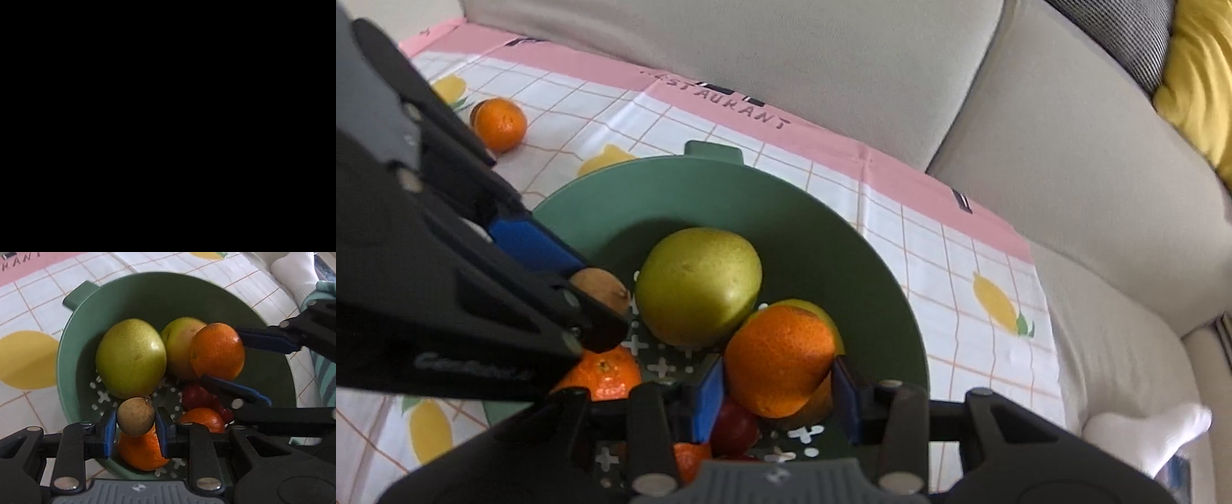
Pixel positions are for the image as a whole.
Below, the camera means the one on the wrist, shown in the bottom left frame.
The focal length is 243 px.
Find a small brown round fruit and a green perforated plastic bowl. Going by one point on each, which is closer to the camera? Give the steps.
Small brown round fruit: pixel (135, 416), depth ≈ 14.2 cm
Green perforated plastic bowl: pixel (75, 346), depth ≈ 18.7 cm
Comparison: 14.2 < 18.7
Closer: small brown round fruit
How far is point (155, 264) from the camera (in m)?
0.353
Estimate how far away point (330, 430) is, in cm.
8.5
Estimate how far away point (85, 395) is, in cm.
21.0
